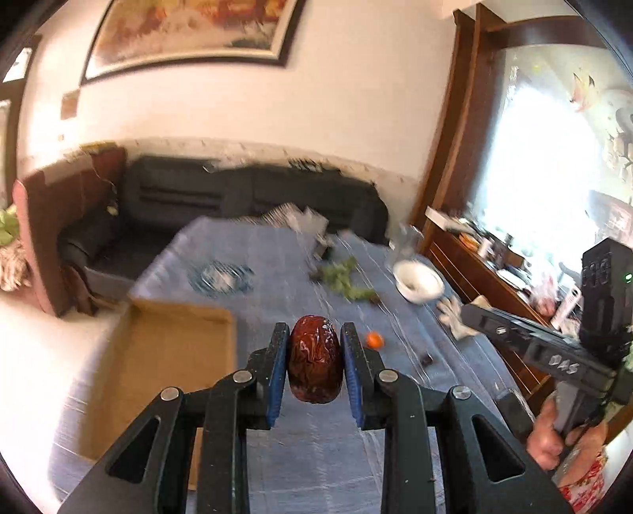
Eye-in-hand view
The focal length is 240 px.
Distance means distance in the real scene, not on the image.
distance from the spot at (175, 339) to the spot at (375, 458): 36.4 cm
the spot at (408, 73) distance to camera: 128.4 cm
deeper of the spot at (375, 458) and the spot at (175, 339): the spot at (175, 339)
